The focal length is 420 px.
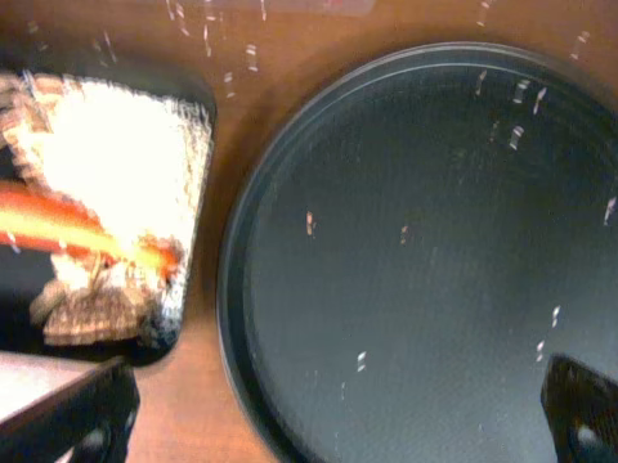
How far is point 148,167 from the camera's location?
0.289m

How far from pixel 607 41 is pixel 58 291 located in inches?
17.80

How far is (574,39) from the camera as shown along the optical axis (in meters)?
0.317

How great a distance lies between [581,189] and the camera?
31.1cm

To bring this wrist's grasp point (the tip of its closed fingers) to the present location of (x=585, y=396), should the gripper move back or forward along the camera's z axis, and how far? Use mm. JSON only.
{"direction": "back", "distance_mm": 20}

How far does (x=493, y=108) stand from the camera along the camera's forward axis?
0.309 metres

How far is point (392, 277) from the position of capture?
0.304m

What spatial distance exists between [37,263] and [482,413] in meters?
0.334

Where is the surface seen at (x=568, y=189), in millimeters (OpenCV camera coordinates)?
(204, -33, 311)

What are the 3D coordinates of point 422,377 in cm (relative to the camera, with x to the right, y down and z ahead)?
(8.5, 10.9, 30.4)

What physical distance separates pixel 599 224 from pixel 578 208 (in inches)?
0.85

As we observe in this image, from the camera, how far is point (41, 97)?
0.965 ft

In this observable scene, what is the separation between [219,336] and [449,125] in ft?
0.737

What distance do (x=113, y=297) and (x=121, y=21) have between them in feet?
0.630

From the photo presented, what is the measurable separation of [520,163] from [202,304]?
0.259 m

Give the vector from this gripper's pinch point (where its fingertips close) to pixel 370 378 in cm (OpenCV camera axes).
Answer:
(3.8, 7.4, 20.8)

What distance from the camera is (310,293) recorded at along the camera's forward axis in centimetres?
30.2

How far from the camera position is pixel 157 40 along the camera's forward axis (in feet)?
0.994

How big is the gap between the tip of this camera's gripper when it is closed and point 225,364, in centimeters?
20.3

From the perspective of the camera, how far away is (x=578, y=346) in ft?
1.013

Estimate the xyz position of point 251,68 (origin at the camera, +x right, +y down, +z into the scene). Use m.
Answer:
(-0.041, -0.118, 0.306)

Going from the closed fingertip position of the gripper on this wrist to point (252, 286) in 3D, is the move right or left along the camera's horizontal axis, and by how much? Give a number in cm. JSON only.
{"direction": "left", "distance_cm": 4.6}
